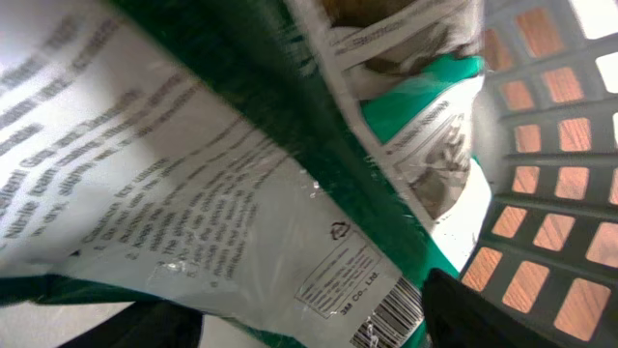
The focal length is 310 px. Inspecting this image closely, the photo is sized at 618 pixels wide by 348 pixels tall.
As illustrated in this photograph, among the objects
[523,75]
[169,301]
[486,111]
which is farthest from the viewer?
[486,111]

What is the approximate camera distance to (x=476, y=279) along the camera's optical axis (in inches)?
6.60

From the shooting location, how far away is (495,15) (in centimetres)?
15.0

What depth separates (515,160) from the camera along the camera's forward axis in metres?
0.199

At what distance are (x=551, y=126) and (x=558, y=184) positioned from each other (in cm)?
3.5

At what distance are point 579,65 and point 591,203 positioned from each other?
0.075m

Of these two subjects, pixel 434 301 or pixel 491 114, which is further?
pixel 491 114

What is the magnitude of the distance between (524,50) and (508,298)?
0.123m

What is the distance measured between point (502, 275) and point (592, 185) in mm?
70

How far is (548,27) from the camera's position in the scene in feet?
0.457

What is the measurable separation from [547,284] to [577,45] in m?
0.112

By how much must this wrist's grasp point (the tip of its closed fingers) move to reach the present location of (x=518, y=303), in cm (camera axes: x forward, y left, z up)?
(5.8, -10.3, -3.0)

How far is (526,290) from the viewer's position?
156 millimetres

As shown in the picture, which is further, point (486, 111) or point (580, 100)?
point (486, 111)

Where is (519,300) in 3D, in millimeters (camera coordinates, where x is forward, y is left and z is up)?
(154, -103, -62)

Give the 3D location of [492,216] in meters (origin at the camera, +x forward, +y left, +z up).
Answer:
(0.188, -0.109, -0.025)

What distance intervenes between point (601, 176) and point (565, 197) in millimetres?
19

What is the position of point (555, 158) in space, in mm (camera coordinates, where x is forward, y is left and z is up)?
(182, -143, 10)

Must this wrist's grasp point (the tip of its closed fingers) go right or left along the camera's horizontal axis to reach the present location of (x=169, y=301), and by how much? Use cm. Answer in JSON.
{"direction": "left", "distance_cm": 3.3}

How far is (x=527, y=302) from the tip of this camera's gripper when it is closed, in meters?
0.125

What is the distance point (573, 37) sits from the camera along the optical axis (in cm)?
13.6

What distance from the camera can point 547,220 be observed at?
0.171 meters

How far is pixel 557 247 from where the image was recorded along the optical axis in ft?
0.528

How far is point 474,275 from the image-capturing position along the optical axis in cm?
16.9

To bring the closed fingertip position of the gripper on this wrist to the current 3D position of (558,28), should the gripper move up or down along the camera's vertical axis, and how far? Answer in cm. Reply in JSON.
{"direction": "up", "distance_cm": 9.8}

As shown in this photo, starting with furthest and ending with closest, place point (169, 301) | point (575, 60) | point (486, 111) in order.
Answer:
point (486, 111), point (575, 60), point (169, 301)

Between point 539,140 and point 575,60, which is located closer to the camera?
point 575,60
